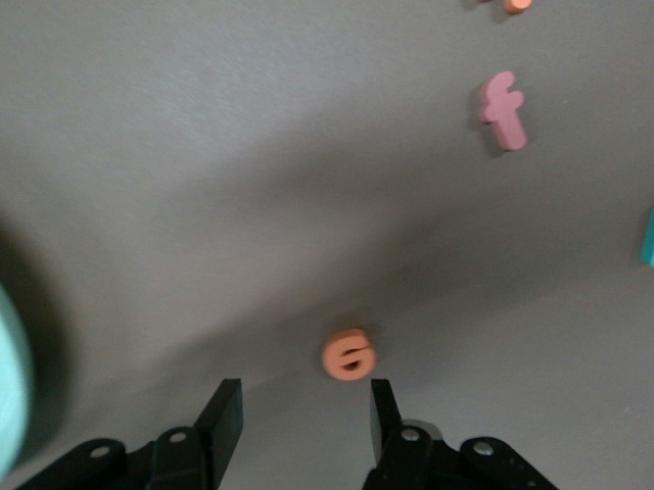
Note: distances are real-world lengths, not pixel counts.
line length the spot at column 306, row 65 to the spot at column 484, row 242: 0.116 meters
more distant: the spot at column 137, row 298 or the spot at column 406, row 439: the spot at column 137, row 298
dist the spot at column 137, row 298 to the spot at column 75, row 127: 0.081 meters
true distance the spot at column 134, row 162 to the spot at column 383, row 186: 0.111 meters
nearer the camera, the spot at column 484, row 242 or the spot at column 75, row 127: the spot at column 75, row 127
sensor-to-spot at column 383, row 186 distance: 0.182 meters
the spot at column 306, row 65 depth value: 0.165 meters
